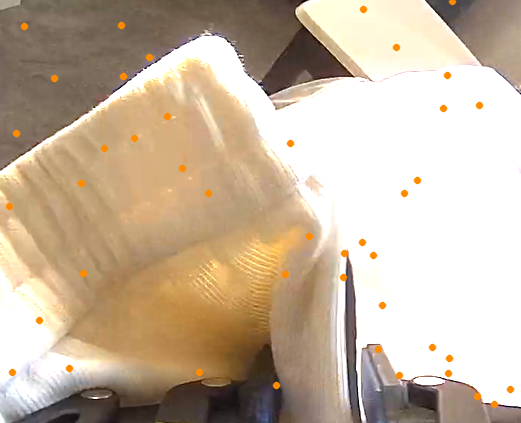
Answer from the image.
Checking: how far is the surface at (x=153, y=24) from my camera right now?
Approximately 51.3 inches.
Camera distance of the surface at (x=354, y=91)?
Approximately 12.3 inches.
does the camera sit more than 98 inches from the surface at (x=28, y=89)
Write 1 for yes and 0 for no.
0
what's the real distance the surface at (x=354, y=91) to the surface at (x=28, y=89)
Approximately 37.1 inches.
